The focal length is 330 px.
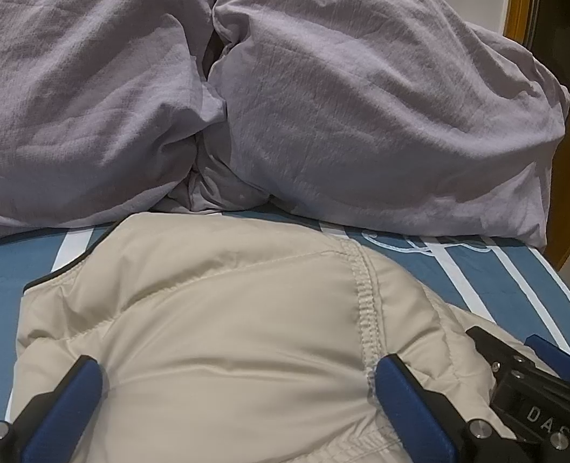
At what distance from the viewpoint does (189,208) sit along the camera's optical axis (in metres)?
0.34

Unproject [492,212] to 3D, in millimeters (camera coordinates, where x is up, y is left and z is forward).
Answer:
(33, -282, 387)

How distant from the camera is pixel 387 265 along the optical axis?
0.14 m

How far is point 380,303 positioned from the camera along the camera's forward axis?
128mm

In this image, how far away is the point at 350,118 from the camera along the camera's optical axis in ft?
0.95

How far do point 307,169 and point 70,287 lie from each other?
239 millimetres

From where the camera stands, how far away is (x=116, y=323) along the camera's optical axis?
113 mm

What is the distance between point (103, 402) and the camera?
9.2cm

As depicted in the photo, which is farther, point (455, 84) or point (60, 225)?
point (455, 84)

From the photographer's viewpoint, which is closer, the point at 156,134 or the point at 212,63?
the point at 156,134

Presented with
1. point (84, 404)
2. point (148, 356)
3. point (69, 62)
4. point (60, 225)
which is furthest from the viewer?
point (60, 225)

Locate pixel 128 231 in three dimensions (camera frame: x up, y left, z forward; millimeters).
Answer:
(1, 69, 136)

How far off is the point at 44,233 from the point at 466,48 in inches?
20.88

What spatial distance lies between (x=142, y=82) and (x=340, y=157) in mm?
197

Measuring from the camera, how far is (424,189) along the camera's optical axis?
34.4 cm

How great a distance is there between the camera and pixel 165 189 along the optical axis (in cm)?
31.1

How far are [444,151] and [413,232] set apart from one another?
0.10m

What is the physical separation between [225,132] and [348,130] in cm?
11.7

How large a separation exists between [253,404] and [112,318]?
0.226 ft

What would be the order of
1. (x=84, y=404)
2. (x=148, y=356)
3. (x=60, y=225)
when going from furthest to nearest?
(x=60, y=225), (x=148, y=356), (x=84, y=404)

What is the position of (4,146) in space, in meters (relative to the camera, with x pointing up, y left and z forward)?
(0.084, 0.237, 0.205)

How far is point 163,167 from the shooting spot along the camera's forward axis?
30.7 centimetres

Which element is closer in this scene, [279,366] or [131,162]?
[279,366]
